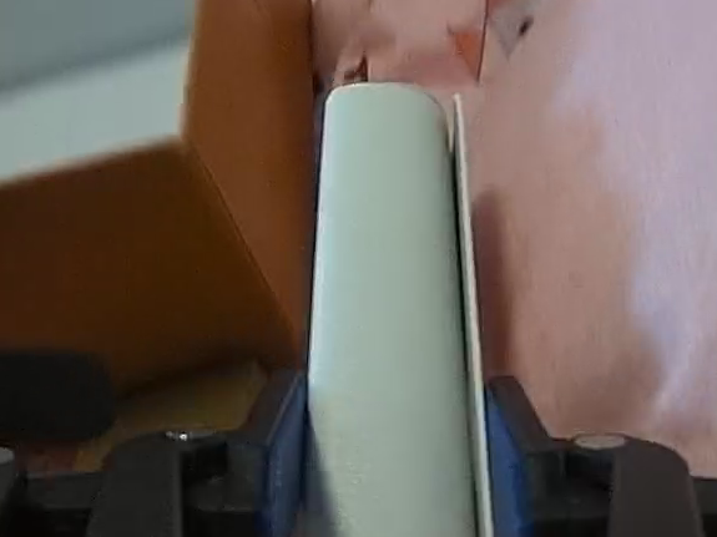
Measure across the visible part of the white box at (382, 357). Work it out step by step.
True span ~ 2.5 cm
Endpoints: (308, 357), (480, 357)
Span in the image = 480 - 308 = 172 px
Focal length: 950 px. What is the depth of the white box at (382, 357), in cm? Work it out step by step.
Depth = focal length * true span / span in the image = 950 * 2.5 / 172 = 13.8 cm
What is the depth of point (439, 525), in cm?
11.8
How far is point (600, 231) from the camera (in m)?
0.181
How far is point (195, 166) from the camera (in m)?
0.208
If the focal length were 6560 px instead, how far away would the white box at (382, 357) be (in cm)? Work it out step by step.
Depth = focal length * true span / span in the image = 6560 * 2.5 / 172 = 95.3 cm
